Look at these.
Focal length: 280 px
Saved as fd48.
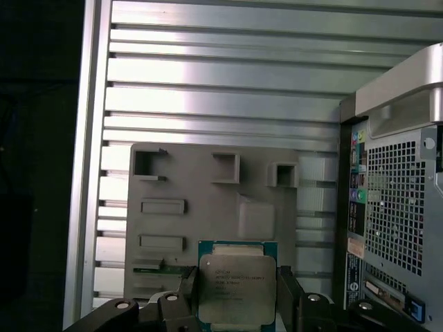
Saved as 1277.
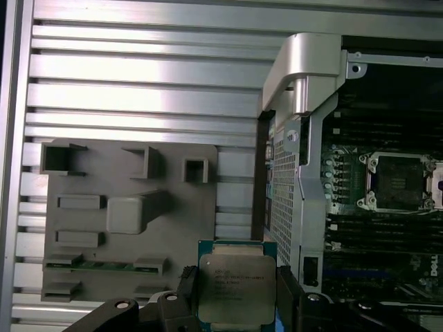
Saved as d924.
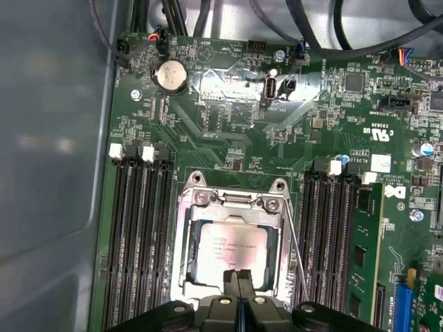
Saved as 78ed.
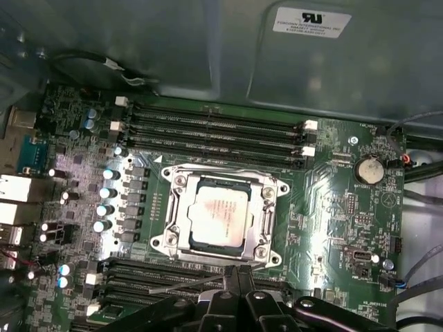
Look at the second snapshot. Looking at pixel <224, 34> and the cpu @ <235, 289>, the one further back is pixel <224, 34>.
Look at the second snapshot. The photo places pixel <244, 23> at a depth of 0.365 metres.
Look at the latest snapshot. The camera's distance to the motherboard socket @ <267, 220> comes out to 0.211 metres.
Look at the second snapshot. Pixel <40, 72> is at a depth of 0.366 metres.
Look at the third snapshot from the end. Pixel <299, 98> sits 0.201 metres from the camera.
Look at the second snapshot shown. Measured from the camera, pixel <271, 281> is 0.151 metres away.
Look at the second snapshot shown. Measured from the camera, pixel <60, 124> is 0.364 metres away.
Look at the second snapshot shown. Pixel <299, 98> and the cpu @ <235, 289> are 0.138 metres apart.
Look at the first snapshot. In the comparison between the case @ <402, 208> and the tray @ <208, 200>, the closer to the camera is the case.
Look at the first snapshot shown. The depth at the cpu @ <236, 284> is 0.151 metres.
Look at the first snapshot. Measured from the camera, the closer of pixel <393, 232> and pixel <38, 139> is pixel <393, 232>.
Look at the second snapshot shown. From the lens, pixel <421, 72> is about 0.207 metres away.
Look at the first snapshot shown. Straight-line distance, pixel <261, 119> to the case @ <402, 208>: 0.191 metres.
